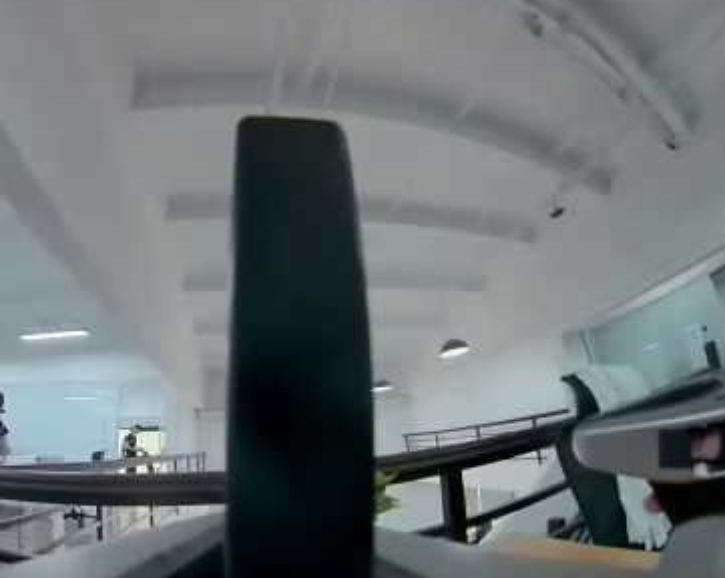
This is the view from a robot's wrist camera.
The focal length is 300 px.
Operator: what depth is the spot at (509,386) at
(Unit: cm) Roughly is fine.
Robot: The camera is 514 cm from the spot at (509,386).
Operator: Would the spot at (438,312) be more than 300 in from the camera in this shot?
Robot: No
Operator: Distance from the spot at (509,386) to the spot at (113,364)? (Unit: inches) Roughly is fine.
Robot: Looks like 258 in.
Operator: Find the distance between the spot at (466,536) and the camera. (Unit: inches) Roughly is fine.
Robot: Estimated at 28 in.
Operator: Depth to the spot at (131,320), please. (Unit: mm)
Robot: I'd estimate 1876 mm.
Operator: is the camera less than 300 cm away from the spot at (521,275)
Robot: No
